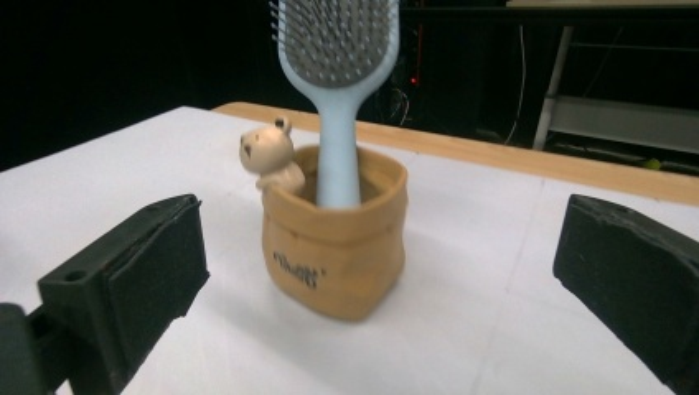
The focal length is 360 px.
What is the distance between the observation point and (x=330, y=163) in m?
0.198

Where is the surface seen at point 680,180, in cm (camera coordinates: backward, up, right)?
(-33.6, 1.6, 31.3)

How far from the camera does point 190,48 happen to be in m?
1.296

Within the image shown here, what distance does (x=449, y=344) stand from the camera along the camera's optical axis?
185 millimetres

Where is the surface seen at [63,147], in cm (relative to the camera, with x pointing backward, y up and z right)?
(-97.6, 13.7, -78.4)

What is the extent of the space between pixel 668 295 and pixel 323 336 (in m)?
0.158

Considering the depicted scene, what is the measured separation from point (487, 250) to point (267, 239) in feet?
0.480

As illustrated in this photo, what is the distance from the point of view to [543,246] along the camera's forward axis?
0.803 feet

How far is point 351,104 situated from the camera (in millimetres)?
200

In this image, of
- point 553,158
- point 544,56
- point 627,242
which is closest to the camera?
point 627,242

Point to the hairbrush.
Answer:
[335,74]

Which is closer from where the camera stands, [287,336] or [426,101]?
[287,336]

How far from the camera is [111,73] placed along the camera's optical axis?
1.062m

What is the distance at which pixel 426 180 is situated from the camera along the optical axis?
12.93 inches

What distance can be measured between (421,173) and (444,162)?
0.111ft

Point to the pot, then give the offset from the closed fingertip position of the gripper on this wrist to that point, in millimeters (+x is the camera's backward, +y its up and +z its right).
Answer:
(335, 247), offset (-58, -18, -15)

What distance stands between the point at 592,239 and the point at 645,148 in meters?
2.024

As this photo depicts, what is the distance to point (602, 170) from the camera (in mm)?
357

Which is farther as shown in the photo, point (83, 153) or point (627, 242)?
point (83, 153)
